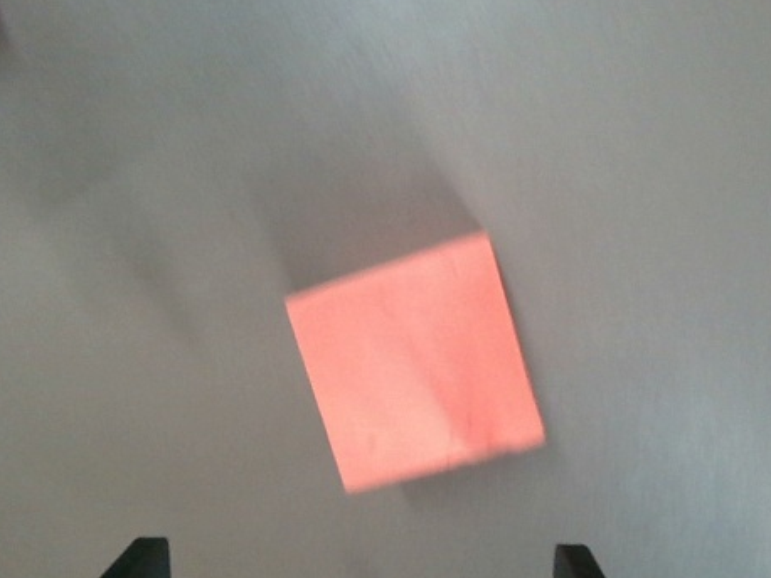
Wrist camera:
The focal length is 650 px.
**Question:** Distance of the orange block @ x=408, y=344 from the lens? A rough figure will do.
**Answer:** 19 centimeters

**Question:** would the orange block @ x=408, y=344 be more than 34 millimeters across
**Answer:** yes

